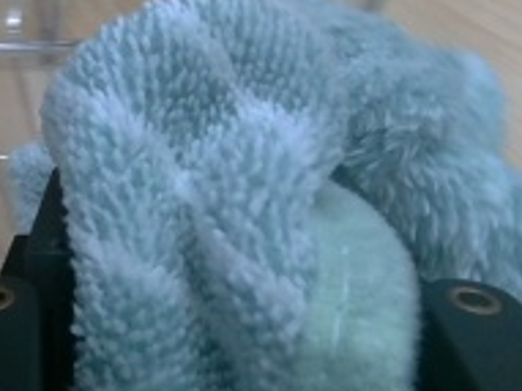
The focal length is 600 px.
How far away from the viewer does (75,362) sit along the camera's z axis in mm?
73

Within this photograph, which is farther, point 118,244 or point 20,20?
point 20,20

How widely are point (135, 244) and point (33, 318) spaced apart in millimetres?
15

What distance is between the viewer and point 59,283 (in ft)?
0.242

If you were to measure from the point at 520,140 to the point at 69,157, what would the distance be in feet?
0.787

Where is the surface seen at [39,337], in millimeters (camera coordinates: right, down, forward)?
(-25, 16, 64)

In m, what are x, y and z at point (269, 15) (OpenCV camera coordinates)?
(0.001, -0.025, 0.083)

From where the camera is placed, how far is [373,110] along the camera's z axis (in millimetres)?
97

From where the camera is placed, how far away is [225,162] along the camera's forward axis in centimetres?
7.7

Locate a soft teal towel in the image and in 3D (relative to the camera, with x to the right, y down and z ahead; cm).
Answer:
(247, 236), at (-0.2, 0.5, 7.2)

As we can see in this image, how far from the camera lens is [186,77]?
7.8 cm

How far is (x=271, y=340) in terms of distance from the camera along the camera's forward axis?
69mm

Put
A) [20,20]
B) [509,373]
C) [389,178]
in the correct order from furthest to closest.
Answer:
[20,20] → [389,178] → [509,373]

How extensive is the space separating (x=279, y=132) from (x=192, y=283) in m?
0.023

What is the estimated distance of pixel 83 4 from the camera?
0.893 feet

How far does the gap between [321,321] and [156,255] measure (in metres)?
0.021

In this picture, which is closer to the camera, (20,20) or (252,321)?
(252,321)

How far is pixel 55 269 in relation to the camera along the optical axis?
0.074 metres
